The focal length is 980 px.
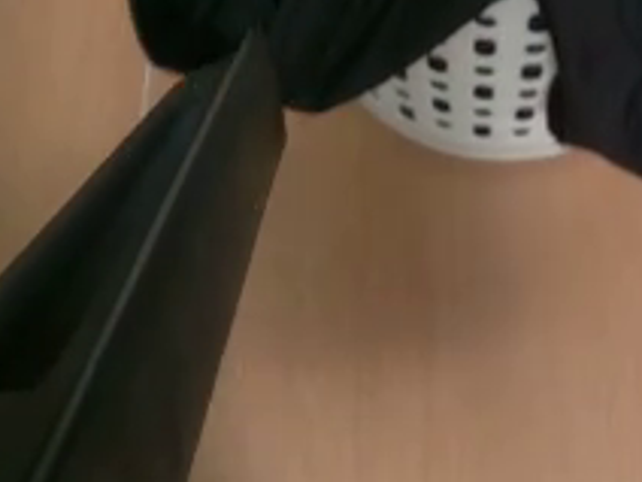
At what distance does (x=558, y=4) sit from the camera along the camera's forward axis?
530 millimetres

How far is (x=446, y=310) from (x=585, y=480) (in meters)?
0.170

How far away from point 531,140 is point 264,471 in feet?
1.046

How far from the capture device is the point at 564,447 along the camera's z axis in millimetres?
751

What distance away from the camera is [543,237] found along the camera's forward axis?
0.812 m

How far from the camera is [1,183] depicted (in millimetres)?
888

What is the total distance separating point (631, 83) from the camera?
55.0 centimetres

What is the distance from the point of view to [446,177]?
84.4 centimetres

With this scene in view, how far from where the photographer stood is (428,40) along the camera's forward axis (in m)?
0.525

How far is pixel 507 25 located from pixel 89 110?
42.5 cm

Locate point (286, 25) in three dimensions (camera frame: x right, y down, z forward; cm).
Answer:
(-1.6, -10.6, 49.7)

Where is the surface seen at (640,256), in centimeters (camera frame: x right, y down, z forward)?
(26.5, 1.5, 79.6)

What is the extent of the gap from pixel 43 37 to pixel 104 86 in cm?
7.8

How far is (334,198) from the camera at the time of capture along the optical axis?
0.848 m

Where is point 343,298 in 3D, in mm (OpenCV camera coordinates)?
(22, 45, 816)

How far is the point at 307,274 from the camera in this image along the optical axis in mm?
826
